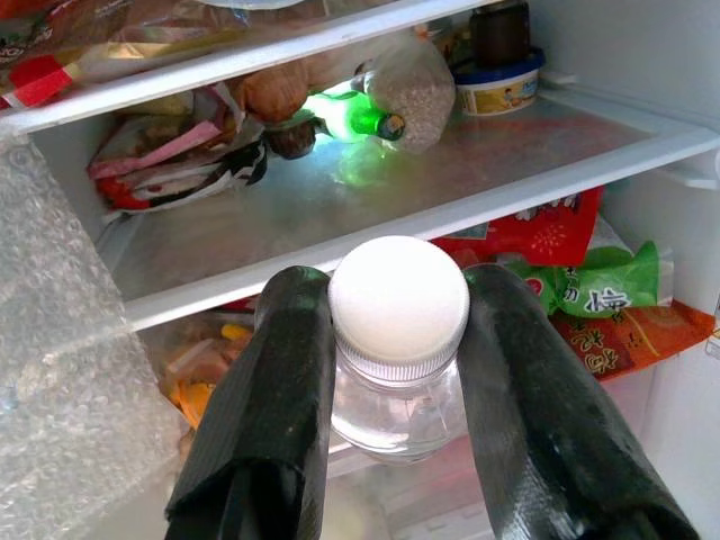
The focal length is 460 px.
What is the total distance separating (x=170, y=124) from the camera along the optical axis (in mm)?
547

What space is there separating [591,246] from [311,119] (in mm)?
365

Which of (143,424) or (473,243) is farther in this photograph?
(473,243)

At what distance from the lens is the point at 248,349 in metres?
0.073

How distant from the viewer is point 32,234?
244mm

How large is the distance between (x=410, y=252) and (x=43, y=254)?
0.242 m

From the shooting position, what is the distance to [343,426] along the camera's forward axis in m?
0.117

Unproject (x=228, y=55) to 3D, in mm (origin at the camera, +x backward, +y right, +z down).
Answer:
(-255, -76, -118)

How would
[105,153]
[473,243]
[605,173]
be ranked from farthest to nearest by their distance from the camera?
[105,153] > [473,243] > [605,173]

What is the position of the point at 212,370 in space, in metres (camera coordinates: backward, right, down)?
(-0.465, -0.155, 0.107)

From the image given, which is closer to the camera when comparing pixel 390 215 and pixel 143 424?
pixel 143 424

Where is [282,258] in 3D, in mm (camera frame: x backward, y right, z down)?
(-369, -65, -6)

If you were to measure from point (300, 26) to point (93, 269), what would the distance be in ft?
0.614

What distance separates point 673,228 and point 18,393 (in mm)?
541

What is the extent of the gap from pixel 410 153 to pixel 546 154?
5.98 inches

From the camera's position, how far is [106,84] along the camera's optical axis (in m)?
0.251

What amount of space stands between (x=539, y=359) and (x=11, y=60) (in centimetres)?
29.0

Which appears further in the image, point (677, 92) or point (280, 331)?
point (677, 92)

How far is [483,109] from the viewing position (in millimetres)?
561

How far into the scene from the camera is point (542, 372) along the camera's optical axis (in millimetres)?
63

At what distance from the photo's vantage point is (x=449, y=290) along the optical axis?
89 mm

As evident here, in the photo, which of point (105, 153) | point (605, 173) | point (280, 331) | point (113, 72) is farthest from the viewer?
point (105, 153)

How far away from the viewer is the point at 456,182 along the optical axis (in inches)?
16.59
